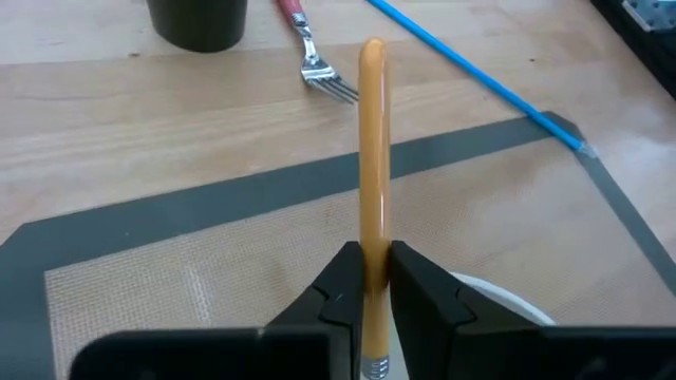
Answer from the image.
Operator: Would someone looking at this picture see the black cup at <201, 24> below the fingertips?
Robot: No.
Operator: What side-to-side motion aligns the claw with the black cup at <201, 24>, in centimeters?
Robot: The side-to-side move that centers the gripper on the black cup at <201, 24> is 9.7 cm left.
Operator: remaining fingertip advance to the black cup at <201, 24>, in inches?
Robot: The axial distance from the jaws to the black cup at <201, 24> is 5.3 in.
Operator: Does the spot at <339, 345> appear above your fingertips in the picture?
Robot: No.
